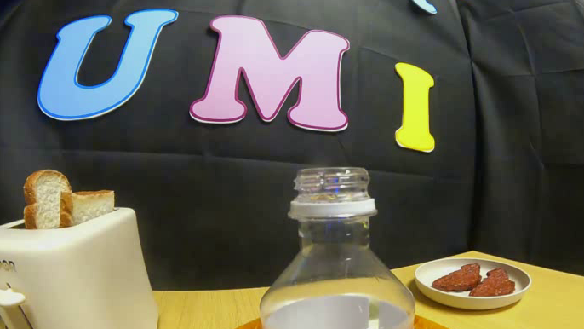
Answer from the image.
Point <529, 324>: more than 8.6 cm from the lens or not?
Yes
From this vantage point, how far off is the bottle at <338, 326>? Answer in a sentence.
It's about 7.6 cm away.
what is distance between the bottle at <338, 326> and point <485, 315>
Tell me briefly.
Close to 33.1 cm.
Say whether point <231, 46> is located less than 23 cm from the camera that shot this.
No
